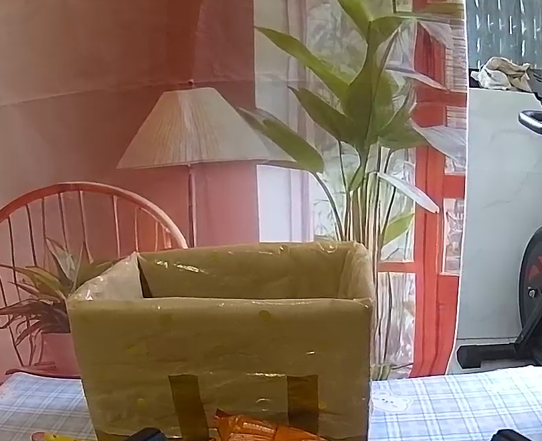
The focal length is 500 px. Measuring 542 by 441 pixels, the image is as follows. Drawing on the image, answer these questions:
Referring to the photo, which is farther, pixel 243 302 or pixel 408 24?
pixel 408 24

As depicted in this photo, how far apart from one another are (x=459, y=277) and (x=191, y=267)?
56.0cm

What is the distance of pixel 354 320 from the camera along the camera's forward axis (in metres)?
0.436

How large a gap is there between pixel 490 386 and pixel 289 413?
369 millimetres

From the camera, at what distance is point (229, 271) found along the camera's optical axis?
0.640 meters

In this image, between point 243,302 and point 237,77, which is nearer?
point 243,302

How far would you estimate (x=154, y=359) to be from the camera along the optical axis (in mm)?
462

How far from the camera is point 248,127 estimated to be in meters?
0.821

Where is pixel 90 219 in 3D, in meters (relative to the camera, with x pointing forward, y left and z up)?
(0.800, 0.300, 0.010)

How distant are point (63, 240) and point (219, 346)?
0.467m

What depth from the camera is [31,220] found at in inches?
30.69

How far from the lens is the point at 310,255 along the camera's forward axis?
2.047ft

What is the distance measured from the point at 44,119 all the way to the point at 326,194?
0.498 m

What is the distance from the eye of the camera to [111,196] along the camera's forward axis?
2.627 feet

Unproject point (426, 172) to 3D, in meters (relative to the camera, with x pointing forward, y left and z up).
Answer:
(0.887, -0.281, 0.093)

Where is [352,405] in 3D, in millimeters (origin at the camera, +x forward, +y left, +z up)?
(452, -77, -176)

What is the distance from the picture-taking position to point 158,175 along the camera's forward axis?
0.809m

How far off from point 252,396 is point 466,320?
1.649 meters

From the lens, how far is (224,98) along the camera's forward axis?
805mm

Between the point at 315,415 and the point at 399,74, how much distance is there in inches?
24.54

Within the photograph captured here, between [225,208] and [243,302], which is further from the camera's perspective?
[225,208]
